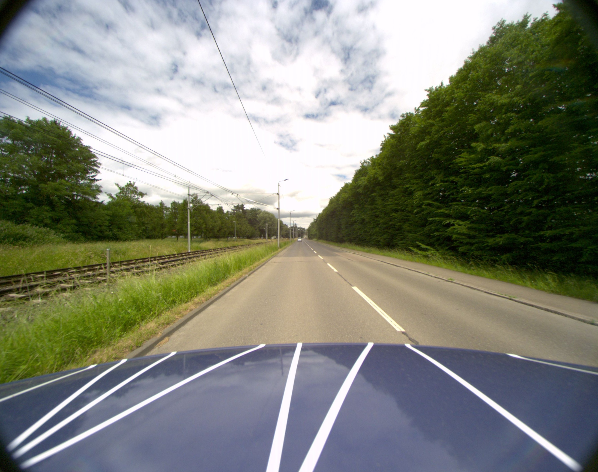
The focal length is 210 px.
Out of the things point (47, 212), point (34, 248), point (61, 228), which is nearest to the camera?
point (34, 248)

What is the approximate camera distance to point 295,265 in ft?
40.3

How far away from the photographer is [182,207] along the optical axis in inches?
1637

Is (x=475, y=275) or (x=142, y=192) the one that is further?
(x=142, y=192)

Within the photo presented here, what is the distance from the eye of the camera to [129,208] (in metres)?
39.0

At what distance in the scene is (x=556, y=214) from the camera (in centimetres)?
810

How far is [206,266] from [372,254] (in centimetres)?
1618

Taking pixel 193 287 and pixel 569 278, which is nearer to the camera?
pixel 193 287

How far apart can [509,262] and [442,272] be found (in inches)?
117

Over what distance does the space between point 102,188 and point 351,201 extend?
36.7 meters

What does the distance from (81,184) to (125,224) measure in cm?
1097

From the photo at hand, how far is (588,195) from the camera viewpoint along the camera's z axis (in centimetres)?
697

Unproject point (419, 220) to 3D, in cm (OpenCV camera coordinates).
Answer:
(930, -139, 1641)

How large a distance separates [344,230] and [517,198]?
35297 millimetres

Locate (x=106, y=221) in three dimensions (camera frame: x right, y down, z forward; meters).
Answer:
(-27.91, -2.37, 30.16)

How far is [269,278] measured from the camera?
28.8 feet

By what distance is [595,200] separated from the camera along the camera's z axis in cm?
716

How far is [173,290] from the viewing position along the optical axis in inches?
197

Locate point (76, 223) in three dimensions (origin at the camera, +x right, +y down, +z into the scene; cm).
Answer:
(-3212, -205, 3008)

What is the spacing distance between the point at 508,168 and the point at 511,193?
3.42 ft

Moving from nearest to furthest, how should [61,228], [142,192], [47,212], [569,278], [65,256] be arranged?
[569,278]
[65,256]
[47,212]
[61,228]
[142,192]

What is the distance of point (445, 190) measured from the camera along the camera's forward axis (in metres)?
13.7
